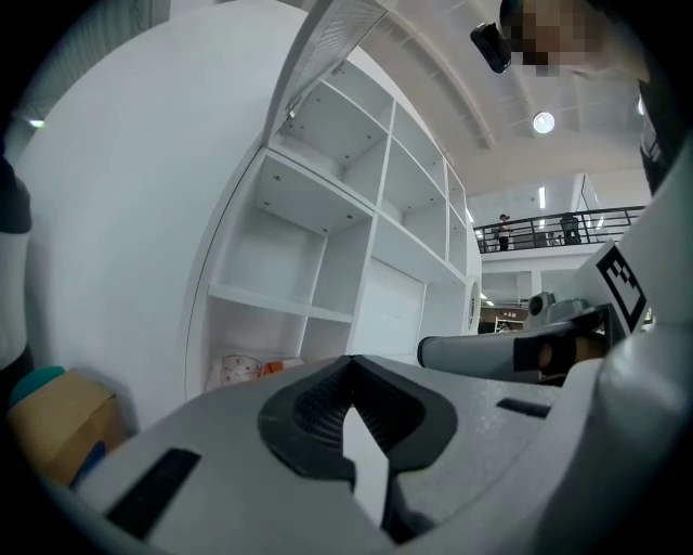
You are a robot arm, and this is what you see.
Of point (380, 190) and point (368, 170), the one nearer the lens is point (380, 190).
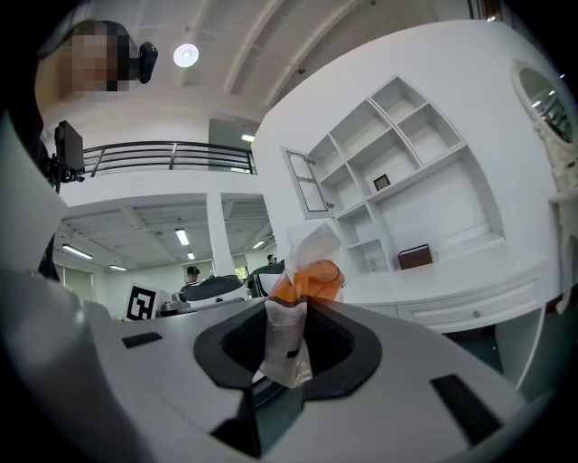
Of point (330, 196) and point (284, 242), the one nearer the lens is point (330, 196).
